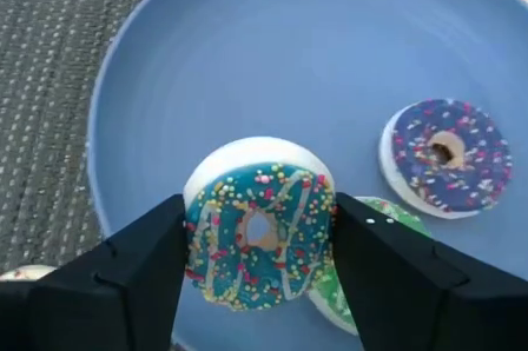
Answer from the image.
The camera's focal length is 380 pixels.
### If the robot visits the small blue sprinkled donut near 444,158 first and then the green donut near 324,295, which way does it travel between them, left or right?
left

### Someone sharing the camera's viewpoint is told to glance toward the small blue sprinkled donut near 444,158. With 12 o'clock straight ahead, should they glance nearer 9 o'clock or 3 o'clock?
3 o'clock

